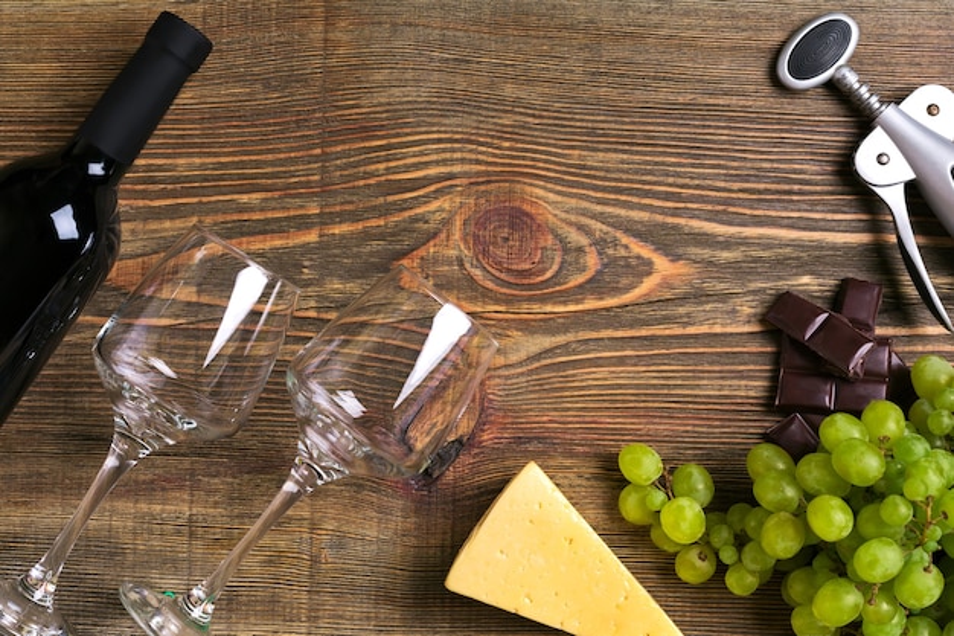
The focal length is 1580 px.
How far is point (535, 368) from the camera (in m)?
0.81
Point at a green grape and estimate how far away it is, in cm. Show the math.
Position in the image: (858, 461)
Endpoints: (832, 450), (883, 475)
Size in pixels = sqrt((883 - 832)^2 + (475 - 450)^2) = 57 px
Actual size ≈ 2.6 cm
Distance from the camera = focal length * actual size / size in pixels = 1580 * 2.6 / 57 = 72.1 cm
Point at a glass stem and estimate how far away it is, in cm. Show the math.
Position in the image: (80, 519)
Endpoints: (29, 598), (133, 440)
Size in pixels = sqrt((133 - 29)^2 + (598 - 440)^2) = 189 px
Actual size ≈ 9.1 cm
Distance from the camera = focal length * actual size / size in pixels = 1580 * 9.1 / 189 = 76.1 cm
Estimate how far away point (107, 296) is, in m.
0.81
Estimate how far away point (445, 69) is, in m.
0.82
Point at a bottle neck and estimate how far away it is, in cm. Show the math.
Position in the image: (145, 89)
Endpoints: (102, 150), (189, 25)
Size in pixels = sqrt((189 - 102)^2 + (150 - 25)^2) = 152 px
Actual size ≈ 6.7 cm
Distance from the camera = focal length * actual size / size in pixels = 1580 * 6.7 / 152 = 69.6 cm
